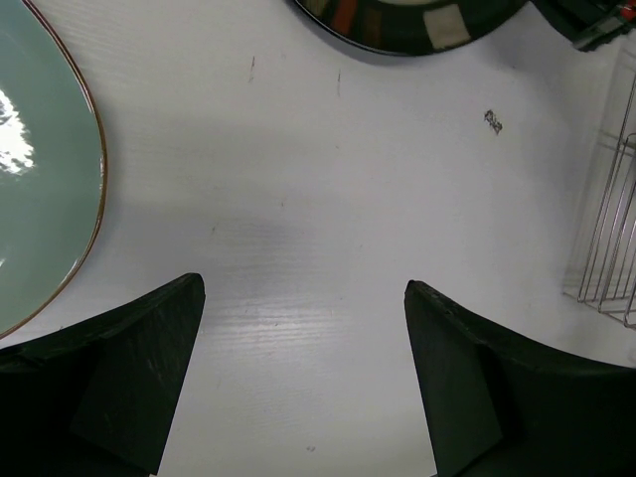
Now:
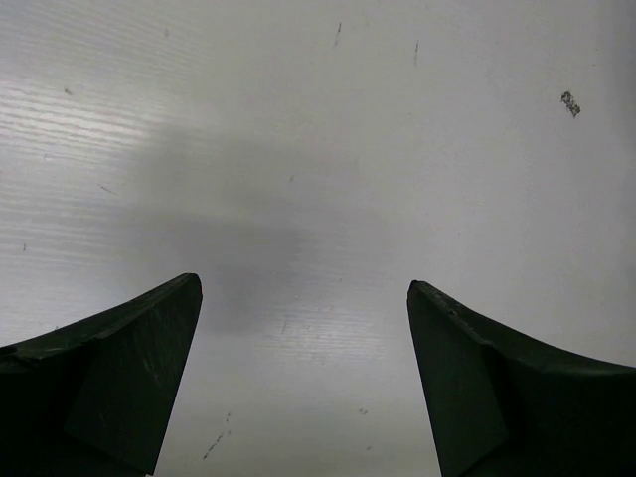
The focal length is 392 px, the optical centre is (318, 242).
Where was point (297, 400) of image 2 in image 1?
[240, 451]
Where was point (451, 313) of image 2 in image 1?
on the gripper
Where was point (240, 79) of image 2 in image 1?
[144, 127]
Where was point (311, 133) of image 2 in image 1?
[231, 177]
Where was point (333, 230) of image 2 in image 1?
[263, 275]
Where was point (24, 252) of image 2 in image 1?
out of view
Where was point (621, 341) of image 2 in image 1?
[547, 335]
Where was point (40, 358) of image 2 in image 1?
on the gripper
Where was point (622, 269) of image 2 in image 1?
[545, 271]
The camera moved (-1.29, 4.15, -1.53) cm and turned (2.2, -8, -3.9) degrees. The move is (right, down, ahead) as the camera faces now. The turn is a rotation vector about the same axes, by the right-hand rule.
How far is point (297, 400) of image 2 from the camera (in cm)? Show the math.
Match in image 1: (240, 451)
Lens distortion: small
Without the rotation = (240, 451) rotated by (-2.2, 8, 3.9) degrees = (280, 462)
Parallax in y = 462 - 400 = 62 px
Pixels from centre = 462 - 242 = 220 px
Depth = (focal length · move down - pixels from centre · move ahead) / parallax = (392 · 4.15 - 220 · (-1.53)) / 62 = (1626.8 - (-336.6)) / 62 = 1963.4 / 62 = 31.7 cm
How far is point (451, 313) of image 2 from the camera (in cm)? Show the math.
Match in image 1: it moves with the camera, so can't triangulate
Estimated depth ≈ 10.5 cm
